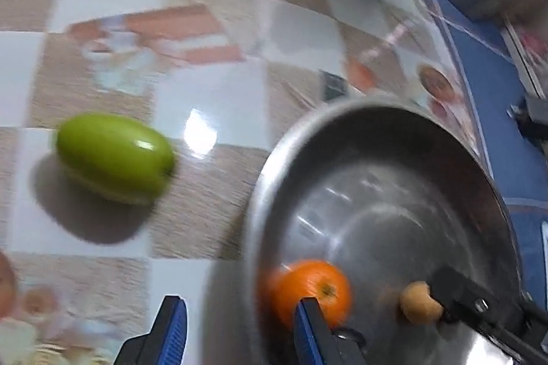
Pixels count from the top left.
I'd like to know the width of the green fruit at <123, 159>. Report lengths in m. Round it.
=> 0.03
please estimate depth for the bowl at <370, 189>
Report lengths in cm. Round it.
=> 23
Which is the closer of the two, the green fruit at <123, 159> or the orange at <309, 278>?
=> green fruit
